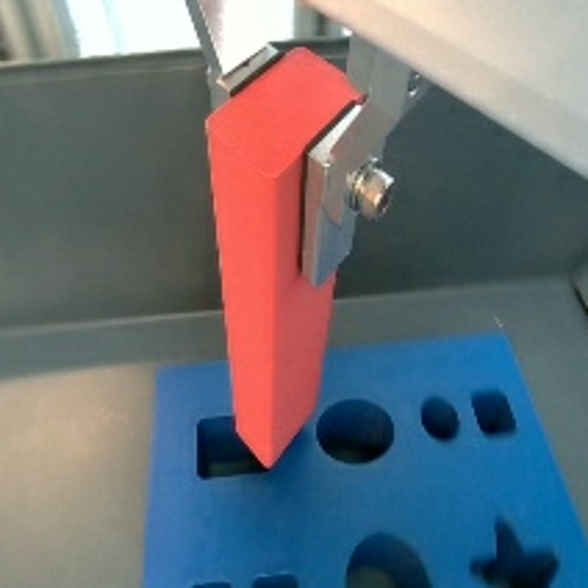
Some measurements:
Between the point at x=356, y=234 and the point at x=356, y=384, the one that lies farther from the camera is the point at x=356, y=234.
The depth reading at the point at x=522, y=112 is 0.072 m.
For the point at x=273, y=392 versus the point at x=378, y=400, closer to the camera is the point at x=273, y=392.
